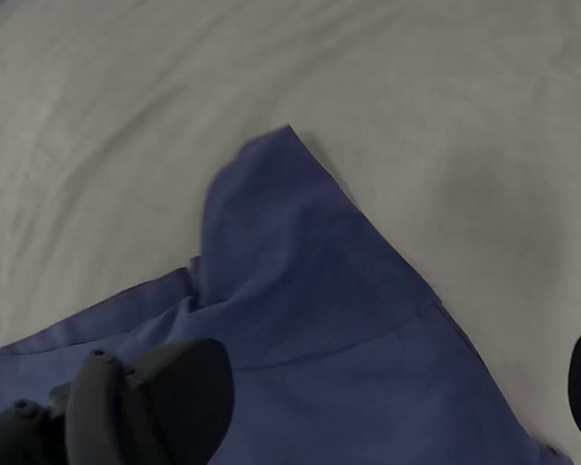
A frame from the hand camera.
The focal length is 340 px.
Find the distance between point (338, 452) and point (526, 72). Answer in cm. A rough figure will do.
Approx. 38cm
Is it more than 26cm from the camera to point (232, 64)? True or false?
True
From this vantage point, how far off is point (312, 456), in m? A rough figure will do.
Approx. 0.20m
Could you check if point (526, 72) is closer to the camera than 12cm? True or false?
False
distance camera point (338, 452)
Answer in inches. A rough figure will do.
Approx. 8in
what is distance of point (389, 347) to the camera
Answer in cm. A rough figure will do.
Approx. 21cm
